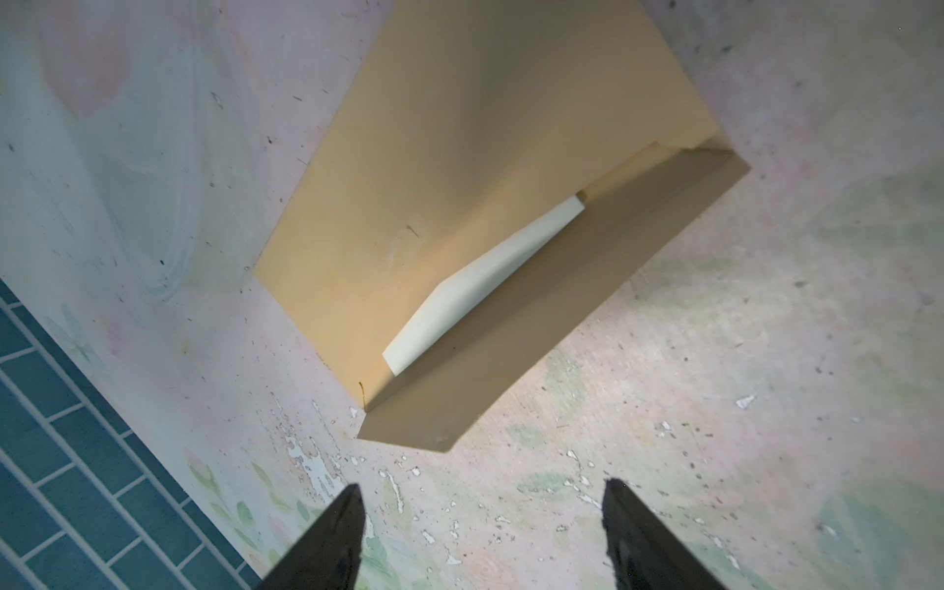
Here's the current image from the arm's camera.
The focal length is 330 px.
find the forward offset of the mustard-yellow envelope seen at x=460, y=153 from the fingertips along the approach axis 8.2cm
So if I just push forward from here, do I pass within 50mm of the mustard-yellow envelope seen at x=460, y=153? nope
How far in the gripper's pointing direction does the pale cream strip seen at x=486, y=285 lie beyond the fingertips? 7.5cm
